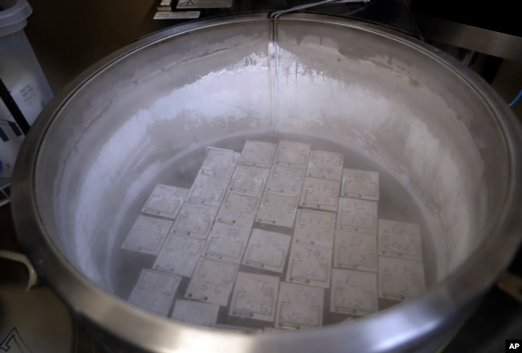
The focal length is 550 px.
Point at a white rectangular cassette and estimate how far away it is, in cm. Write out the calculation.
Pixel: (155, 291)
Opposite edges: (128, 302), (181, 279)
Span in the image = √((181 − 128)² + (302 − 279)²) = 58 px
Real span ≈ 15.0 cm
Distance = focal length × real span ÷ span in the image = 550 × 15.0 ÷ 58 = 142.2 cm
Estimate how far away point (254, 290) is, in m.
1.431
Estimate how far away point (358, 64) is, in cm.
163.1
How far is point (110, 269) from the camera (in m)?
1.501
